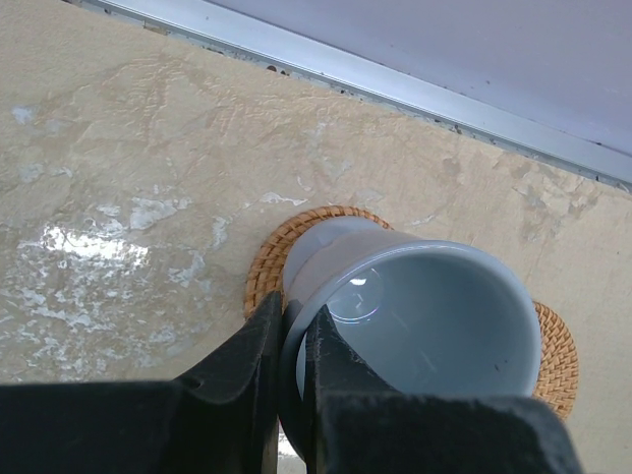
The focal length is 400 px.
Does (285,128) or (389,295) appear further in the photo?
(285,128)

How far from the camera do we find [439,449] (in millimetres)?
30

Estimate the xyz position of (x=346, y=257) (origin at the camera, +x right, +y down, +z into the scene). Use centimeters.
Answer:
(0.9, 0.6, 12.1)

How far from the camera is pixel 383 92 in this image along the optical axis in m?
0.251

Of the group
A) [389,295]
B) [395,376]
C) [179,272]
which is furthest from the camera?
[179,272]

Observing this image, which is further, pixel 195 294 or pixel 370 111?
pixel 370 111

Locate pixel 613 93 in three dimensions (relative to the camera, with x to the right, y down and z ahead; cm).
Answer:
(18.6, -9.0, 24.5)

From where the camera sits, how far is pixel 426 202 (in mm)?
250

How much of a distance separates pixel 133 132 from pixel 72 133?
2.8cm

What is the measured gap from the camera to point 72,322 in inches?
7.64

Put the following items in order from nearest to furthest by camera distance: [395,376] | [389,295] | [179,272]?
[395,376] → [389,295] → [179,272]

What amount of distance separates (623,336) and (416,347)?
0.730 feet

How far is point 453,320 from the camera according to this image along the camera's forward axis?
155 millimetres

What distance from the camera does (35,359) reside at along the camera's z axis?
189mm

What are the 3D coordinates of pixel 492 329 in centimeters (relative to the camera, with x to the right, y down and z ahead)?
(6.2, 3.2, 13.8)

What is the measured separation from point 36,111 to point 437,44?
0.220 meters

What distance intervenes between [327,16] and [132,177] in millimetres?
143

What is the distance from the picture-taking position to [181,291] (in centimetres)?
20.8

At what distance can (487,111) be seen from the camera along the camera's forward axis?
274 mm

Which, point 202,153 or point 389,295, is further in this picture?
point 202,153

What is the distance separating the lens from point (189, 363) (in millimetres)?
208

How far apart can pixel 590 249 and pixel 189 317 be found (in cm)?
27.9

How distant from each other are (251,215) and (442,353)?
0.121 meters
